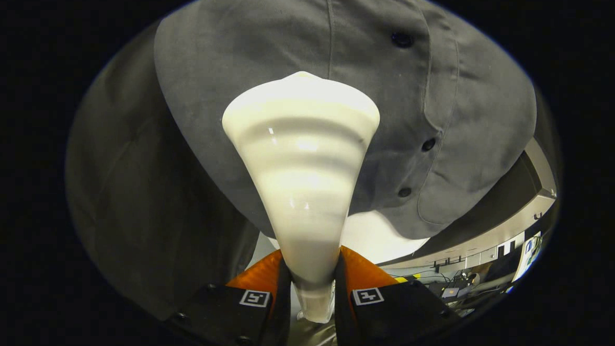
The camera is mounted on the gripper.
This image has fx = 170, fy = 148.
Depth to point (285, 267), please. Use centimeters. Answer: Maybe 10.2 cm.
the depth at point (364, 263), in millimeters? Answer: Estimated at 99 mm.
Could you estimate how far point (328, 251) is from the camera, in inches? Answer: Its depth is about 4.0 in.
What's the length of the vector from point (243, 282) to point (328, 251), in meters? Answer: About 0.061 m apart.
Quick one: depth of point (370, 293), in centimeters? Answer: Its depth is about 5.9 cm.
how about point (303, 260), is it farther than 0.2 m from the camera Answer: No
